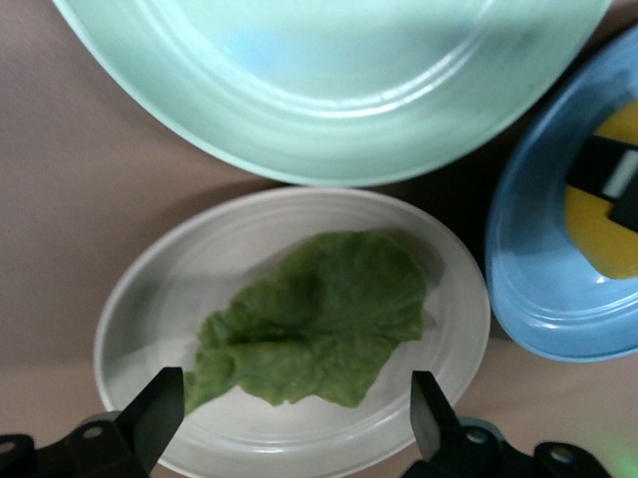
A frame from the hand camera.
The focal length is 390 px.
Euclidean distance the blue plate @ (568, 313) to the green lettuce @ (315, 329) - 162 mm
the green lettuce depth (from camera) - 200 mm
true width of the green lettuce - 117 mm
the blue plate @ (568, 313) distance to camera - 239 mm
